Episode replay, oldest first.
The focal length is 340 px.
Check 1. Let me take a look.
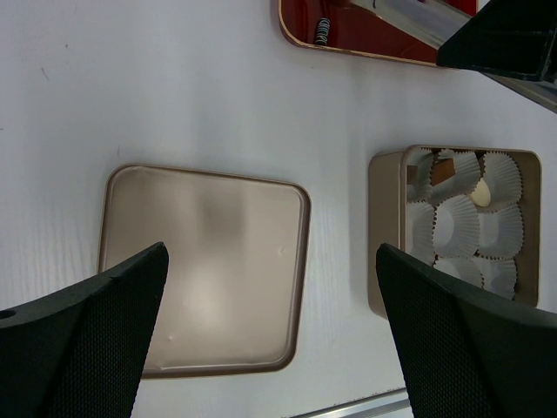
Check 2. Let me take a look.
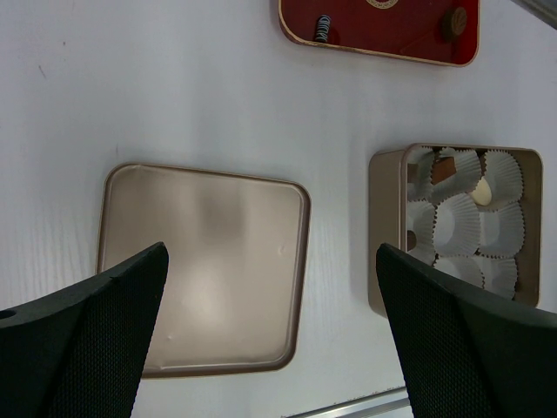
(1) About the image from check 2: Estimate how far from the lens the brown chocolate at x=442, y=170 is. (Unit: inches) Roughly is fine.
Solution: 15 inches
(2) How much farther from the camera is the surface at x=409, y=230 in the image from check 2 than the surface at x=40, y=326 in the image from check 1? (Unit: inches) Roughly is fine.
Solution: 12 inches
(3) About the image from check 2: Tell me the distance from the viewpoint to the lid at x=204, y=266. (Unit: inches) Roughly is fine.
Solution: 12 inches
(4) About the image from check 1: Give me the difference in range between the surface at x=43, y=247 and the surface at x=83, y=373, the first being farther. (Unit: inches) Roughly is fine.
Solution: 8 inches
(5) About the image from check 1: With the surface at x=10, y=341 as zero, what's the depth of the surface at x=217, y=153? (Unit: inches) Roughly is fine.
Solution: 10 inches
